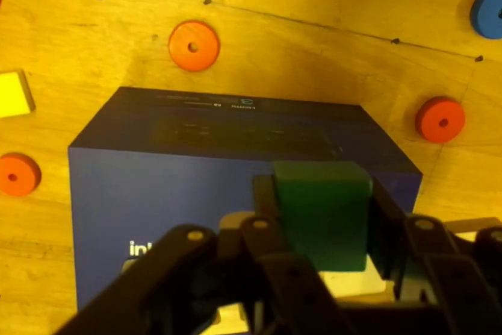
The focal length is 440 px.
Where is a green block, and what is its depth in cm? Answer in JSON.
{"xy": [322, 187], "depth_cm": 14.7}
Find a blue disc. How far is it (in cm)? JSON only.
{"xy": [499, 9], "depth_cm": 31.7}
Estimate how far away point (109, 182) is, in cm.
23.9
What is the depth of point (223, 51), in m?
0.334
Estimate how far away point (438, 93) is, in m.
0.350
